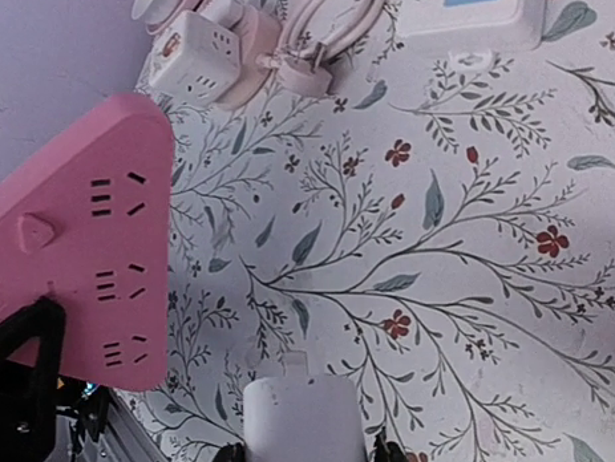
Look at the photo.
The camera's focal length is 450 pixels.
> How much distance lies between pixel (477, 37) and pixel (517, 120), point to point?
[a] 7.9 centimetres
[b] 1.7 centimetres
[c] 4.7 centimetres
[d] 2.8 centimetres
c
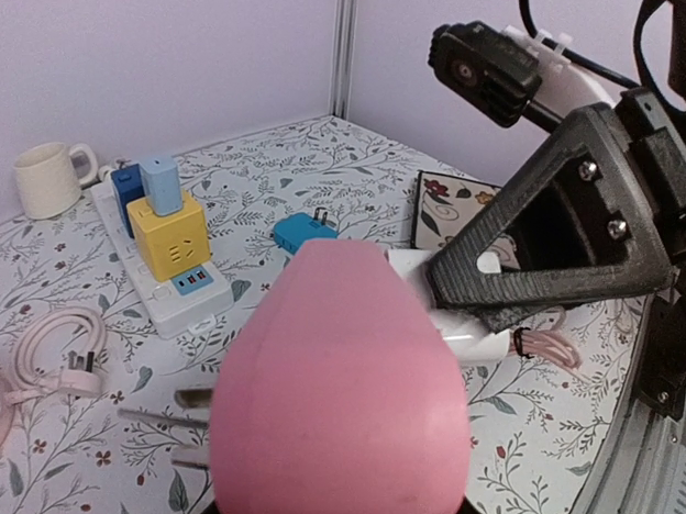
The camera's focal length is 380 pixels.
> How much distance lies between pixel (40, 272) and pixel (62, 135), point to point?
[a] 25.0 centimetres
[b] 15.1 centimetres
a
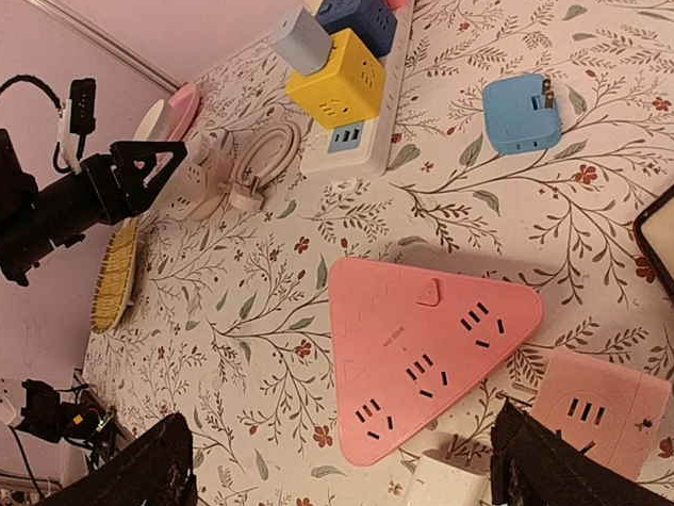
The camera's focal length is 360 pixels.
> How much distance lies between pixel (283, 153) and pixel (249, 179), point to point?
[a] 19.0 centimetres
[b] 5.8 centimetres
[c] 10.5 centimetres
b
